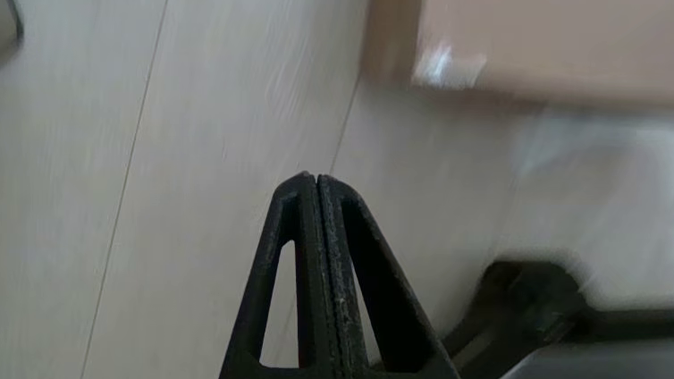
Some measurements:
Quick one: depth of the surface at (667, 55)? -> Around 52.1 centimeters
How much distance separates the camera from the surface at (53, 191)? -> Around 59.0 centimeters
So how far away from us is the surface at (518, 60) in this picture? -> Around 50.0 centimeters
